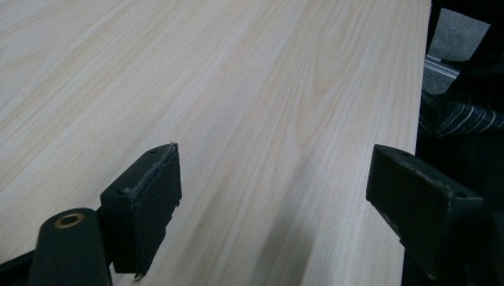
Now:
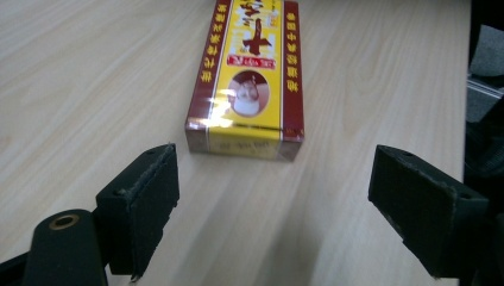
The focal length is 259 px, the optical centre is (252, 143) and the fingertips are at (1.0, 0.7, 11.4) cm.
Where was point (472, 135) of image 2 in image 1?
[432, 105]
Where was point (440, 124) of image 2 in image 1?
[400, 87]
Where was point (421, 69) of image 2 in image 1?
[385, 39]
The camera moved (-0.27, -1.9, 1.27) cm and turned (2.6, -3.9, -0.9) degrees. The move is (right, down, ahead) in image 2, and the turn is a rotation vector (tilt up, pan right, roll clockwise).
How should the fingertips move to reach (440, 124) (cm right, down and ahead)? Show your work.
Same point in image 1: (400, 87)
Lens distortion: small
Without the rotation = (400, 87) rotated by (-2.6, 3.9, 0.9) degrees = (424, 100)
Shift in y = 100 − 124 = -24 px
Pixels from centre = 100 − 143 = -43 px
Depth = (focal length × move down − pixels from centre × move ahead) / shift = (259 × (-1.9) − (-43) × 1.27) / (-24) = (-492.1 − (-54.61)) / (-24) = -437.49 / (-24) = 18.2 cm
Right of the camera ≈ 13.4 cm
Down from the camera ≈ -1.3 cm
Offset = (right, down, depth) − fingertips = (13.4, -1.3, 18.2) − (1.0, 0.7, 11.4) = (12.4, -2.0, 6.8) cm
If I closed now, would that point be between the fingertips? no
